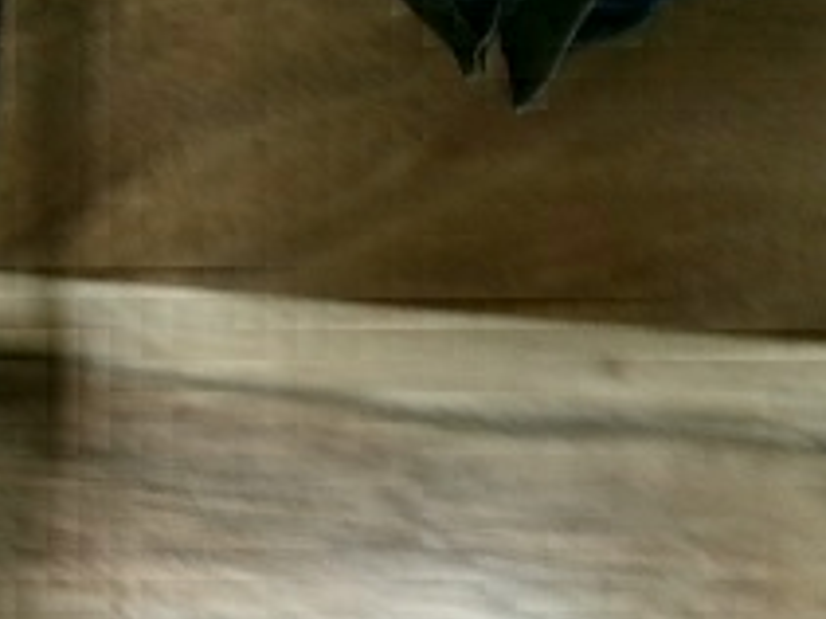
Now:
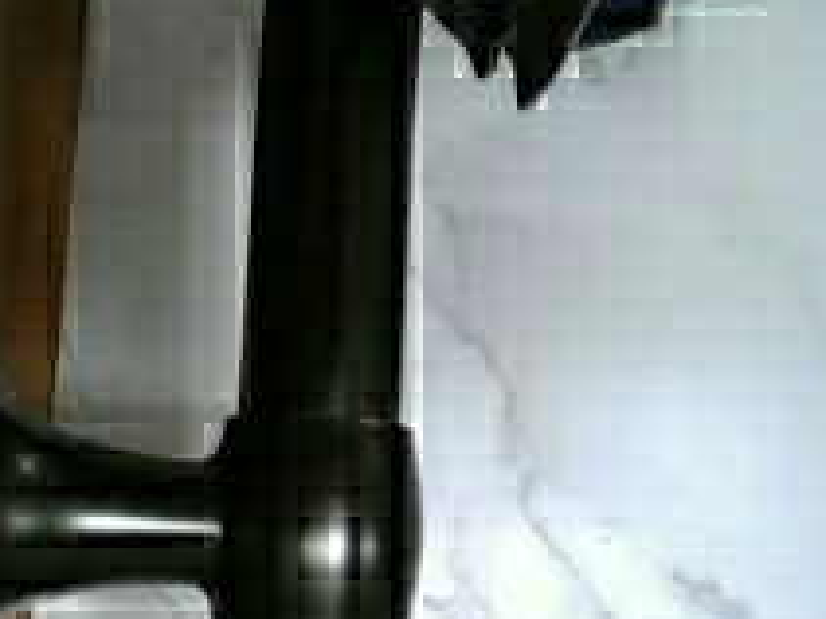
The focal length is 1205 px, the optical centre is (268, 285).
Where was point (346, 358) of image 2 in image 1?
moved
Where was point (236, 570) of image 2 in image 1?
moved
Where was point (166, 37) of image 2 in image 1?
out of view
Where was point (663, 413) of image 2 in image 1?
out of view
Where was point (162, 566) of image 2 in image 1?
moved
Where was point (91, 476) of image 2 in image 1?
moved
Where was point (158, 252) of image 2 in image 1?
out of view
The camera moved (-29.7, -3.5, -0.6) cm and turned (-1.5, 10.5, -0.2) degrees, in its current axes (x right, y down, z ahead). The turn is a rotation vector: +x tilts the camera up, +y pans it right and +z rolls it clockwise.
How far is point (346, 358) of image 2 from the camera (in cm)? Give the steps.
Match in image 1: it moved, so can't triangulate
Depth by eye ≈ 12.6 cm
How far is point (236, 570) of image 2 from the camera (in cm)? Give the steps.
Match in image 1: it moved, so can't triangulate
Depth by eye ≈ 12.2 cm
